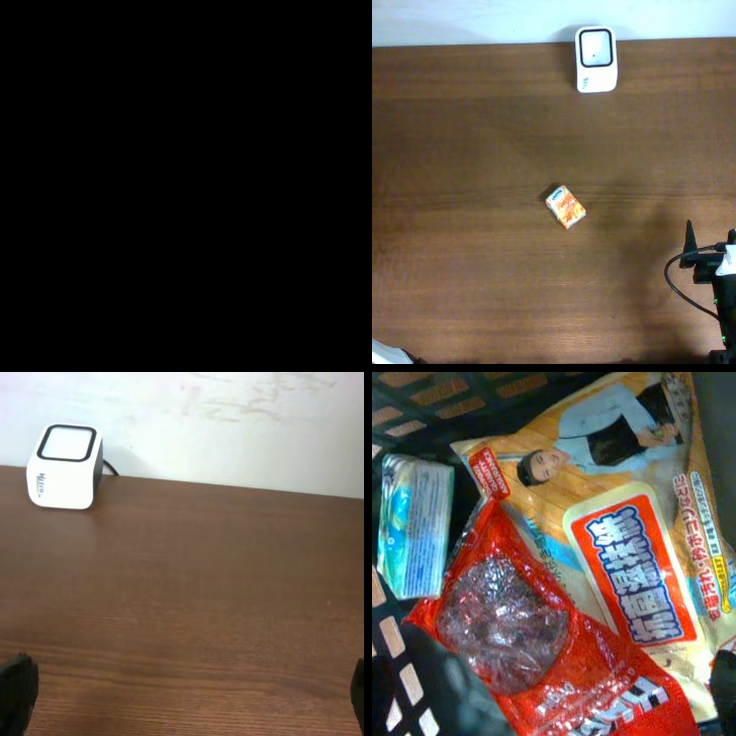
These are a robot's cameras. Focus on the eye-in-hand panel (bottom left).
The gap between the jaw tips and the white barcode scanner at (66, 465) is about 427 mm.
